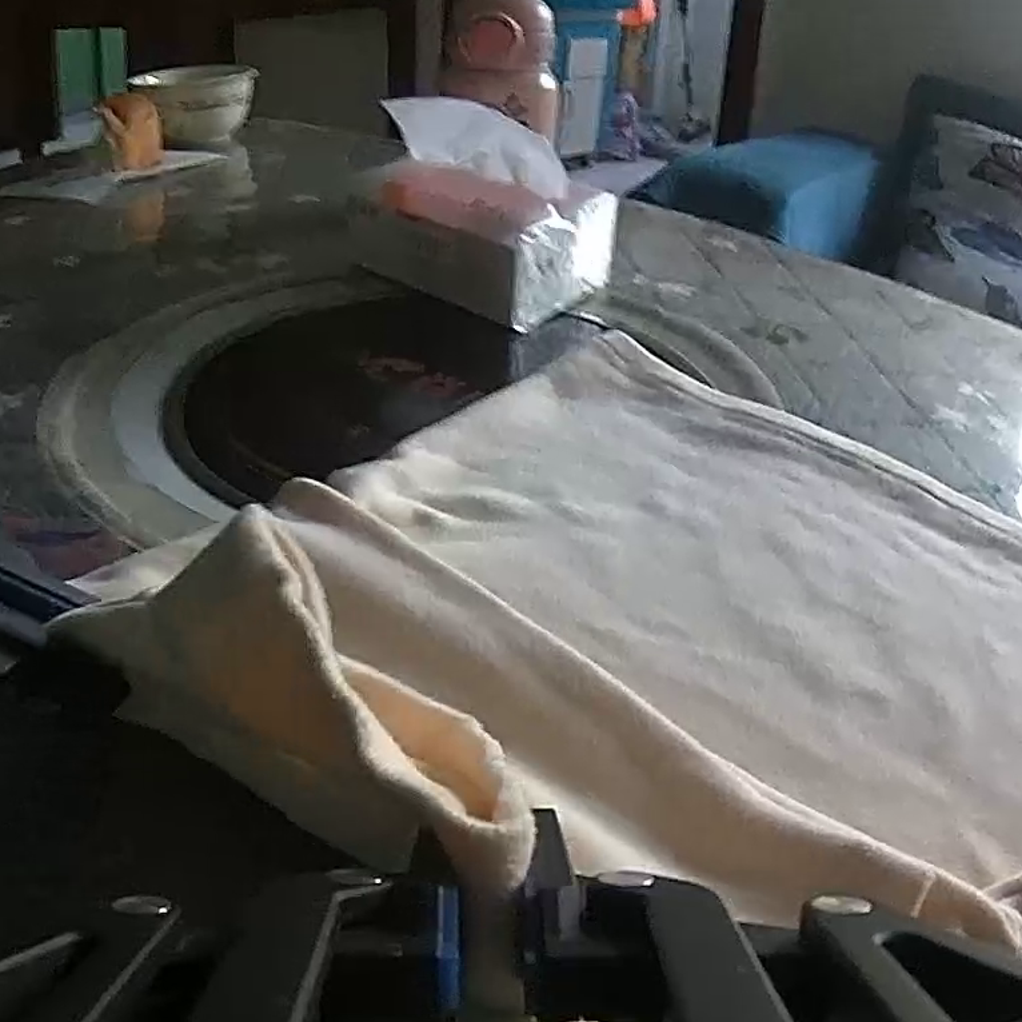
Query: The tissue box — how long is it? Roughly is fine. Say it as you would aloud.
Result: one hundred thirty-four millimetres
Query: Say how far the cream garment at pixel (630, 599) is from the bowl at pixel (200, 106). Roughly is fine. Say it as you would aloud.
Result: seven hundred one millimetres
